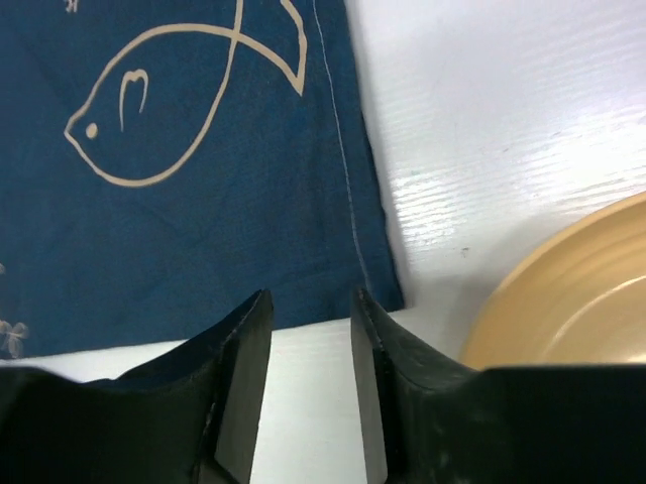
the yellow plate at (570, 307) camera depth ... 15.5 cm
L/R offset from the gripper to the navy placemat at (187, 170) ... left 8.5 cm
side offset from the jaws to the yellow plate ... right 10.2 cm
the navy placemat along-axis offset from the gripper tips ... 12.6 cm
